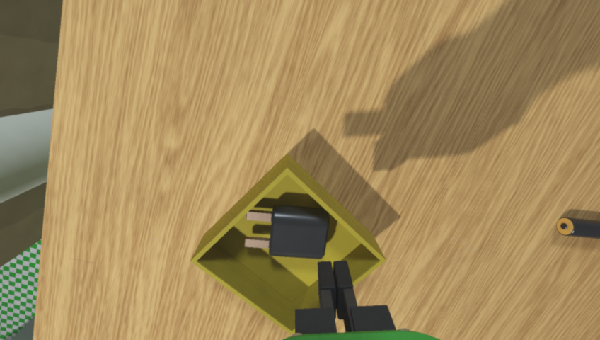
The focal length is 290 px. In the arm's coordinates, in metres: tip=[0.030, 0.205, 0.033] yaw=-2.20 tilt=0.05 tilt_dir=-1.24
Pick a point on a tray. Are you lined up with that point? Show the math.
Tray: pixel (280, 275)
Where the gripper would land: (320, 222)
Offset right in the picture ≈ -0.032 m
Offset up in the picture ≈ -0.055 m
Picture right, in the arm's axes = (cos(yaw), sin(yaw)) = (cos(-2.20), sin(-2.20)) = (-0.589, -0.808)
Picture up, in the arm's axes = (-sin(yaw), cos(yaw)) = (0.808, -0.589)
Move = offset right × picture right + offset up × picture up = -0.032 × (-0.589, -0.808) + (-0.055) × (0.808, -0.589) = (-0.026, 0.058) m
Goal = tip + move = (0.030, 0.205) + (-0.026, 0.058) = (0.004, 0.263) m
Length of the move = √((-0.026)² + 0.058²) = 0.064 m
Lined up (within 0.02 m)? 0.064 ≥ 0.02, so no
